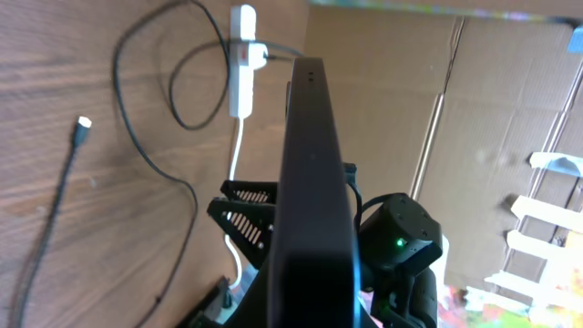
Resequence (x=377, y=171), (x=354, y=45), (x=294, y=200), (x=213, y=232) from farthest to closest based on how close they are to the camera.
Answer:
(x=377, y=171), (x=354, y=45), (x=213, y=232), (x=294, y=200)

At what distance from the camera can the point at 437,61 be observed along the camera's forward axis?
2.726 feet

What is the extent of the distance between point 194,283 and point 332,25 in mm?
804

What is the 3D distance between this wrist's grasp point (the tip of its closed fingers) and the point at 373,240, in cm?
22.6

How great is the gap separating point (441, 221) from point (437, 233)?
0.72 meters

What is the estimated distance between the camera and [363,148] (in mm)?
955

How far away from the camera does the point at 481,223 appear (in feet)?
2.93

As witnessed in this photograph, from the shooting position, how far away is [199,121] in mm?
514

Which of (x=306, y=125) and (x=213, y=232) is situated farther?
(x=213, y=232)

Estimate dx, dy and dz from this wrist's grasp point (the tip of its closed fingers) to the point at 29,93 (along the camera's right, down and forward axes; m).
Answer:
(-0.237, -0.098, 0.170)

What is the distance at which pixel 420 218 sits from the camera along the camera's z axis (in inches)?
11.90

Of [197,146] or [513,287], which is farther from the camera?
[513,287]

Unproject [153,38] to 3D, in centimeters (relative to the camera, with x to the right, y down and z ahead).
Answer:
(-18.1, -16.4, 38.3)

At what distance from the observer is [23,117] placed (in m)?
0.27

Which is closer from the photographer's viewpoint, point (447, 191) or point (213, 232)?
point (213, 232)

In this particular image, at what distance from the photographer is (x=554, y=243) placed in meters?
0.84

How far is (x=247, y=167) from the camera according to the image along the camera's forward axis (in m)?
0.74

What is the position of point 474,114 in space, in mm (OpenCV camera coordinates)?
(514, -142, 831)

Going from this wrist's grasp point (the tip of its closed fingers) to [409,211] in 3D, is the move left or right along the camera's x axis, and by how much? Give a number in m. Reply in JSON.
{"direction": "right", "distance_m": 0.120}

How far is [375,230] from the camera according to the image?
11.80 inches

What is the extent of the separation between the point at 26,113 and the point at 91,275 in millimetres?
214

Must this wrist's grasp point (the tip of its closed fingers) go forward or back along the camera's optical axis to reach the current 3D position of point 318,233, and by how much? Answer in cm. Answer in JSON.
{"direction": "back", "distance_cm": 3.8}

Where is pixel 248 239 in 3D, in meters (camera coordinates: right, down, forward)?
(-0.044, 0.074, 0.293)

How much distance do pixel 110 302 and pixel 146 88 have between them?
0.30 meters

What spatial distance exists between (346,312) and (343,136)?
934mm

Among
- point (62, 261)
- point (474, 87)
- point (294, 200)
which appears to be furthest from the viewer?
point (474, 87)

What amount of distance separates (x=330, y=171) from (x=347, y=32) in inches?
36.62
